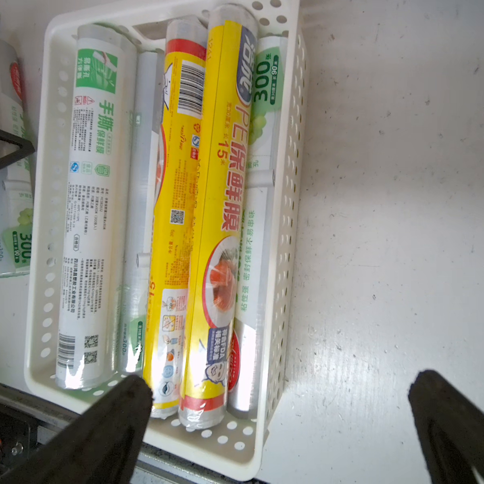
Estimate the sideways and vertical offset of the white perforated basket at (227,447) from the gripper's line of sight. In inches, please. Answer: 1.6 inches to the left, 5.6 inches down
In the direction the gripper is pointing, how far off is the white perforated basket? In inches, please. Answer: 2.4 inches
